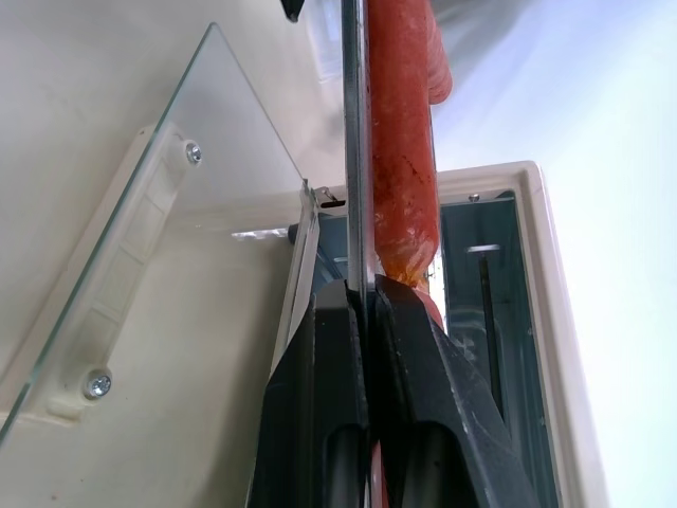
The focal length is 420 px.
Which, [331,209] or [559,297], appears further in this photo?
[331,209]

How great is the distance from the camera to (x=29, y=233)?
0.538ft

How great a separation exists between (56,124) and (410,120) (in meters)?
0.165

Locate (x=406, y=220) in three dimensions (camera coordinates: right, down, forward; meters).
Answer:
(0.017, -0.007, 0.095)

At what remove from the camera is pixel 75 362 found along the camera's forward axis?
0.560 ft

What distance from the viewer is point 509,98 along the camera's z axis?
604mm

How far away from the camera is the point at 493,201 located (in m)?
0.277

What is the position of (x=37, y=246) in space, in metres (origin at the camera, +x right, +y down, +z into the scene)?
(-0.119, -0.003, 0.166)

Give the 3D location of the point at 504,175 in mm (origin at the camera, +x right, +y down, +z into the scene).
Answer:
(113, -52, 274)

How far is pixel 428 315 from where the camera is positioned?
2.96 inches

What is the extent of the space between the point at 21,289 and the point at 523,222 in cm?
25.5

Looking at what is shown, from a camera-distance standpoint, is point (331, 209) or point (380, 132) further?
point (331, 209)

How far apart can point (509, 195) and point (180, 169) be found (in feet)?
0.680

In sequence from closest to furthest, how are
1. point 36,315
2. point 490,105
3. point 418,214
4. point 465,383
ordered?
1. point 465,383
2. point 418,214
3. point 36,315
4. point 490,105

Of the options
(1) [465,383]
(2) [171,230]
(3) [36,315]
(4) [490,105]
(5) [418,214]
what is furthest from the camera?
(4) [490,105]

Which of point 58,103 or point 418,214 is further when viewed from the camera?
point 58,103

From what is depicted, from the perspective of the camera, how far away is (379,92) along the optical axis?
3.99 inches

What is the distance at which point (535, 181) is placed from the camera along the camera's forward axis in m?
0.256

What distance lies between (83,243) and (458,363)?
177 mm

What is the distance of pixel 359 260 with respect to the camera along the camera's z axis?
91mm

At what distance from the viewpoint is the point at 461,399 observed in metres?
0.060

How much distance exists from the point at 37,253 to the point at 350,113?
0.145 meters

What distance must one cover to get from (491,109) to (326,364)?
2.101 ft
